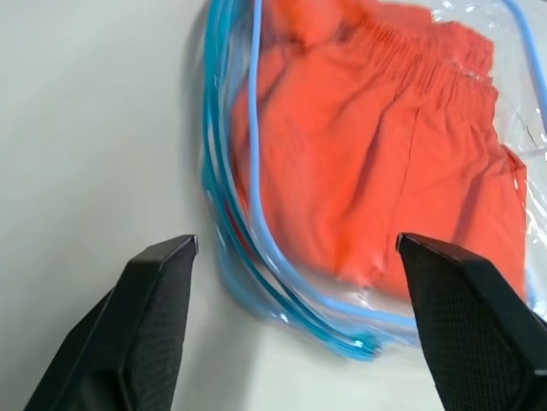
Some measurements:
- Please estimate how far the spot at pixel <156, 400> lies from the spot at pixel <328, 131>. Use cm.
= 13.8
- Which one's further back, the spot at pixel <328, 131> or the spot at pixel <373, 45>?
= spot at pixel <373, 45>
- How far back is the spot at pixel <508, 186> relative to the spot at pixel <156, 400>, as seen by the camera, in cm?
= 12.8
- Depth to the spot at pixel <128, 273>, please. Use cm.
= 7.2
